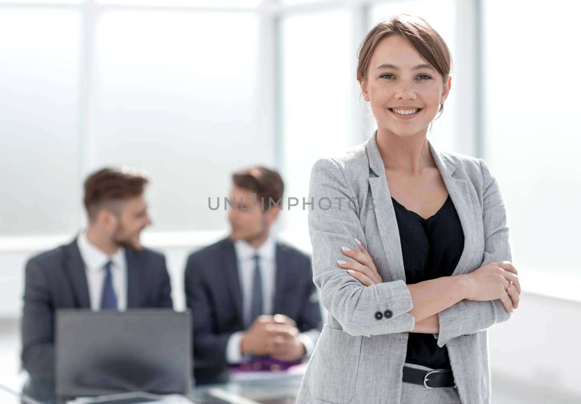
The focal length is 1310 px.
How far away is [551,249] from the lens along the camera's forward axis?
23.0 ft

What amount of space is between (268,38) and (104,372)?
6.05 meters

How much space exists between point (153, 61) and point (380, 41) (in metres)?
4.48

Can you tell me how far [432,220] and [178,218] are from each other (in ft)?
5.95

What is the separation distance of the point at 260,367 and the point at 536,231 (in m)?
2.55

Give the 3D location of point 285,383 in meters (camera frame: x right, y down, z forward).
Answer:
(-0.02, 0.64, 4.66)

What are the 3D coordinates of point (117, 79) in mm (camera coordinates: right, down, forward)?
(-1712, -1210, 12914)

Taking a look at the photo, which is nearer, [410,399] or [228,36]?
[410,399]

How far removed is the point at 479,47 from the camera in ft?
22.2

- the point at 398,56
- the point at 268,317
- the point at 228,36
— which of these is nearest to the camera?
the point at 398,56

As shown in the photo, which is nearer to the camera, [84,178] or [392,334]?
[392,334]

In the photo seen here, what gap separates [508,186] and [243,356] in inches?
75.5

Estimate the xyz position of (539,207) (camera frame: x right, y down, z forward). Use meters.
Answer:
(1.38, 0.03, 7.21)

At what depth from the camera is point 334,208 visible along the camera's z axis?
8.55 feet

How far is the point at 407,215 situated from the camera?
103 inches

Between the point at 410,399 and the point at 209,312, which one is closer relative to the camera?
the point at 410,399

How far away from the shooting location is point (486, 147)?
22.1 feet

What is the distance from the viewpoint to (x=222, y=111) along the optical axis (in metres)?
5.36

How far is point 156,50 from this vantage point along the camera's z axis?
10328 millimetres

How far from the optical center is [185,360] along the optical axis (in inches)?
168

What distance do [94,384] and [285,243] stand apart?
1.71 metres

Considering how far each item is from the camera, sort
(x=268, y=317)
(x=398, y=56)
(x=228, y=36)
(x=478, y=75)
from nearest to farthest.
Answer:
(x=398, y=56)
(x=268, y=317)
(x=478, y=75)
(x=228, y=36)

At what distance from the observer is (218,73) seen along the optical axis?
9.20 m
